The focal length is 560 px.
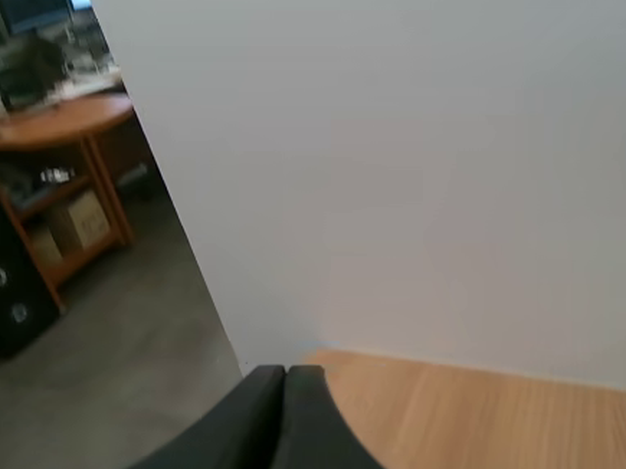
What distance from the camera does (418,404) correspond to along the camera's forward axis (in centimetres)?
53.7

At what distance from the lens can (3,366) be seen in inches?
78.62

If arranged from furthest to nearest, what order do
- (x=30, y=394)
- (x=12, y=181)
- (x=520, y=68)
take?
(x=12, y=181)
(x=30, y=394)
(x=520, y=68)

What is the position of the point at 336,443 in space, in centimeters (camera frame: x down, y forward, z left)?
(3.1, 8.3, -0.4)

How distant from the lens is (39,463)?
1.56m

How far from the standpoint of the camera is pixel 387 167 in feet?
1.57

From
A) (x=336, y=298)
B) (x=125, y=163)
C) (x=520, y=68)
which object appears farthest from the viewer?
(x=125, y=163)

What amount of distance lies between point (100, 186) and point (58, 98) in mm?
375

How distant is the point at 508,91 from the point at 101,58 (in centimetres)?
255.4

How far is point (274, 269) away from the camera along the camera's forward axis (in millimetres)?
606

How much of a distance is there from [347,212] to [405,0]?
196 millimetres

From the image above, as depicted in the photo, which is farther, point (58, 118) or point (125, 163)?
point (125, 163)

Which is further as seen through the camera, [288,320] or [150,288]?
[150,288]

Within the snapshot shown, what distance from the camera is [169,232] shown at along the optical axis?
2.67m

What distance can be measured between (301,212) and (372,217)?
0.238 feet

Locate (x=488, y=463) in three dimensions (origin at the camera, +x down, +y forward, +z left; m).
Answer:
(0.196, 0.463, -0.150)

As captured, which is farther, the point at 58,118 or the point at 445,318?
the point at 58,118

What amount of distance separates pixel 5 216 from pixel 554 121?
1949 millimetres

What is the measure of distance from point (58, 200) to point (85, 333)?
1.791ft

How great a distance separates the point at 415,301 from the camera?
548 millimetres

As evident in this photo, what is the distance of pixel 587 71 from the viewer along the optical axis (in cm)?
37.1

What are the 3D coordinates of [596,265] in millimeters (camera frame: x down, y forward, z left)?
(26, 445, -234)

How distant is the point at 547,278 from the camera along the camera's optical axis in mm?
471
